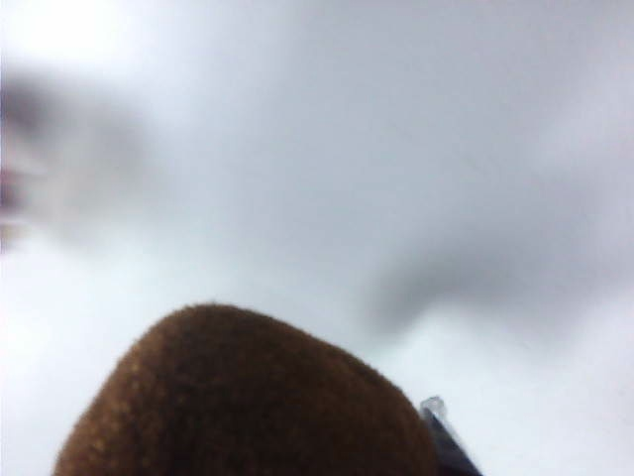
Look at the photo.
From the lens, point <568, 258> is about 12.2cm away.
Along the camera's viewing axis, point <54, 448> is 20.0cm out.
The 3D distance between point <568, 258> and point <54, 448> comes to 21.9cm.
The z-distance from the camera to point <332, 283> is 14.1cm.
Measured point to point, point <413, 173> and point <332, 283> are 4.3cm apart.
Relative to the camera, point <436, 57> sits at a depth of 11.1cm.
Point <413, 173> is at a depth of 12.3cm.
